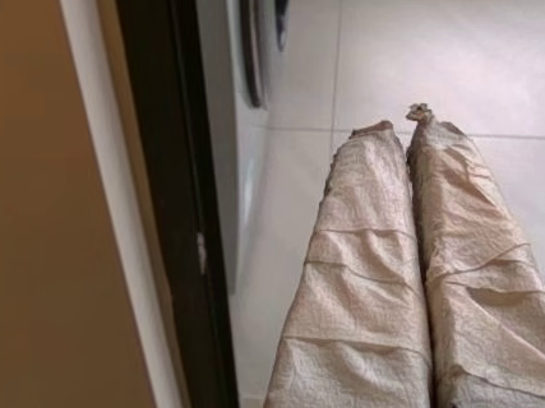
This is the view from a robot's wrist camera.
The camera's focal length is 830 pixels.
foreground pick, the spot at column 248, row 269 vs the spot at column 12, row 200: The spot at column 12, row 200.
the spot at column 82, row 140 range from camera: 0.52 meters.
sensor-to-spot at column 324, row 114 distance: 1.55 meters.
